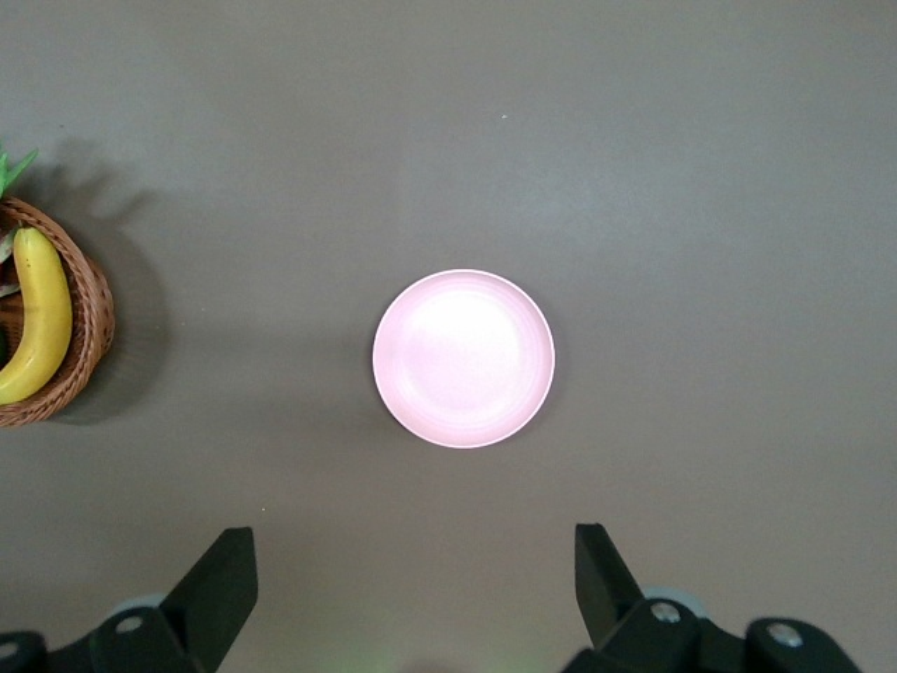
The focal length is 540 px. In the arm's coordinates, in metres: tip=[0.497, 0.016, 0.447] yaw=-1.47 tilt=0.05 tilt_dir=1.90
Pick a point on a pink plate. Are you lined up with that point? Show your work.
Pink plate: pixel (463, 358)
Spot straight below the gripper: (458, 341)
Gap right in the image ≈ 0.004 m
Gap up in the image ≈ -0.019 m
Image right, in the arm's axes = (cos(yaw), sin(yaw)) = (cos(-1.47), sin(-1.47)) = (0.101, -0.995)
Image up, in the arm's axes = (-sin(yaw), cos(yaw)) = (0.995, 0.101)
Move = gap right × image right + gap up × image up = 0.004 × (0.101, -0.995) + (-0.019) × (0.995, 0.101) = (-0.019, -0.006) m
Target = tip + move = (0.497, 0.016) + (-0.019, -0.006) = (0.478, 0.010) m
Length of the move = √((-0.019)² + (-0.006)²) = 0.01992 m
Lined up (within 0.02 m)? 0.01992 < 0.02, so yes
